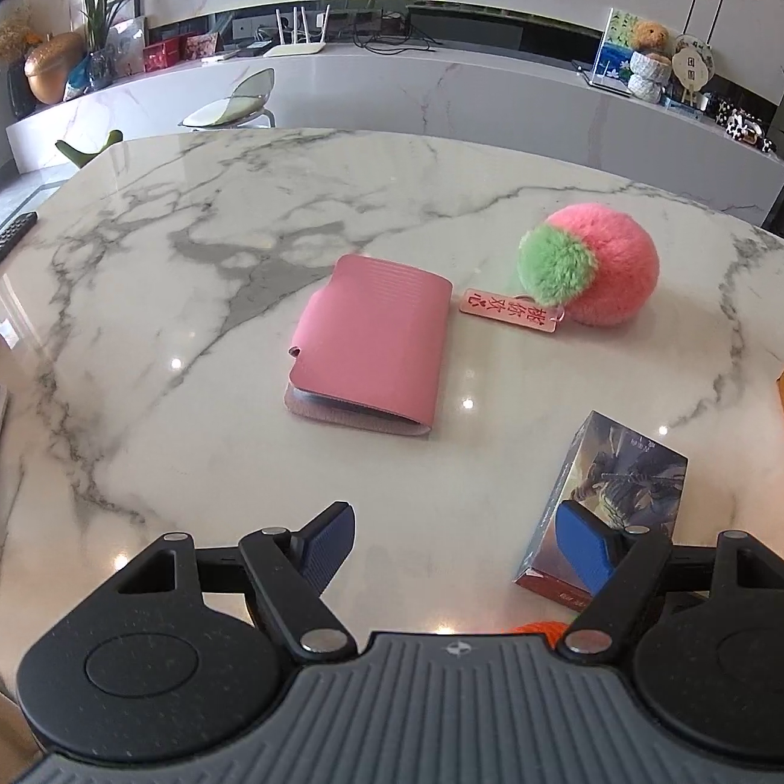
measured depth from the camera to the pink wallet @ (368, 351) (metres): 0.212
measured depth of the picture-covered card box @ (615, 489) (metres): 0.183
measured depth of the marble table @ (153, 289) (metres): 0.251
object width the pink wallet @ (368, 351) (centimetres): 7.7
